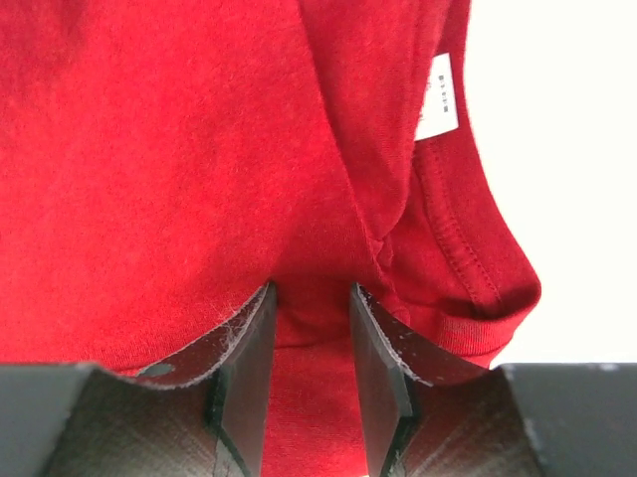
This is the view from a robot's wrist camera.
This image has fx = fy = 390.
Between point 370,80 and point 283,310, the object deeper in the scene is point 283,310.
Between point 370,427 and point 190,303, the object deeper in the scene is point 190,303.
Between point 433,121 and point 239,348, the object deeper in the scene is point 433,121.
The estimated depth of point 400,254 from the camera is 14.9 cm.
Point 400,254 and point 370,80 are 6.3 cm apart.
